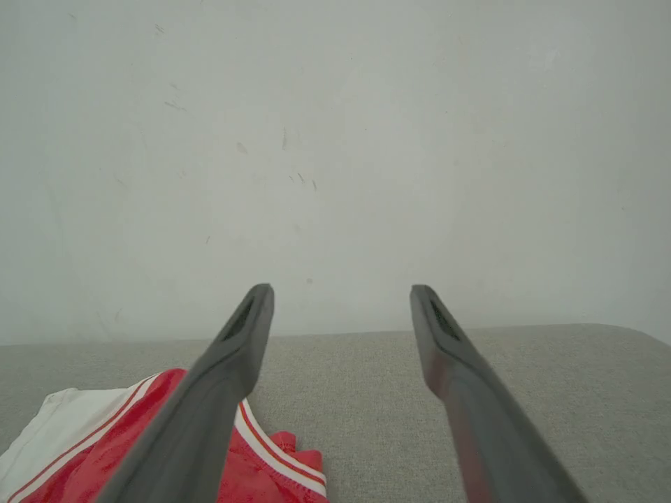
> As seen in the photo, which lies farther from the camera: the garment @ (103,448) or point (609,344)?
point (609,344)
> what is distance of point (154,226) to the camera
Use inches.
21.4
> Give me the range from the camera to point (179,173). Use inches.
20.0
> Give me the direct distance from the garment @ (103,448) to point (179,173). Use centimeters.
36.1
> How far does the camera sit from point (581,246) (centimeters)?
49.2
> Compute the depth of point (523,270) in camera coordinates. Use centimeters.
51.3
